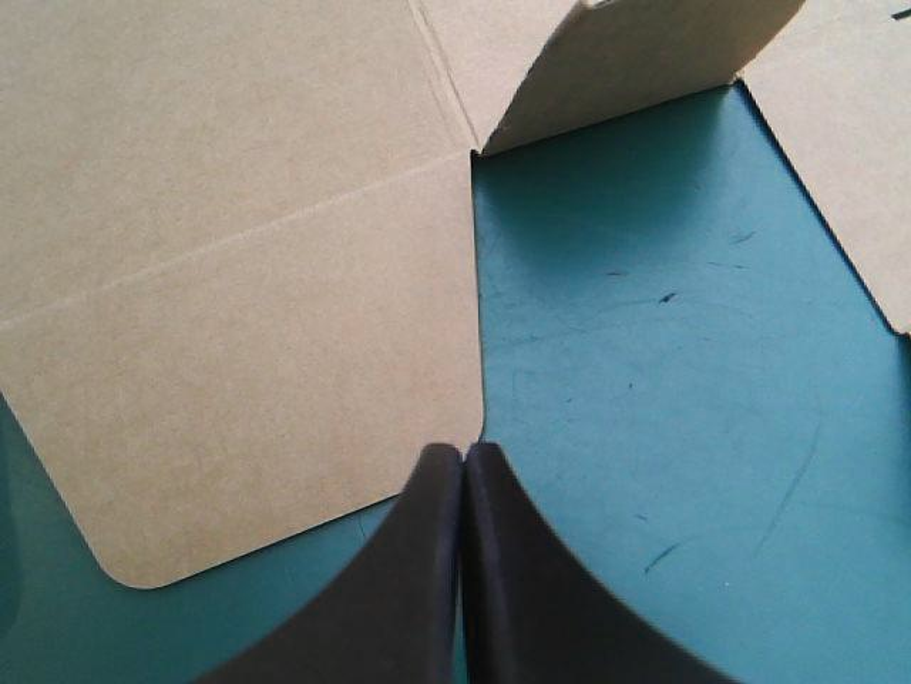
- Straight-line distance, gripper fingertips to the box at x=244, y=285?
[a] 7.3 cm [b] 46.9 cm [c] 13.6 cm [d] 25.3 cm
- c
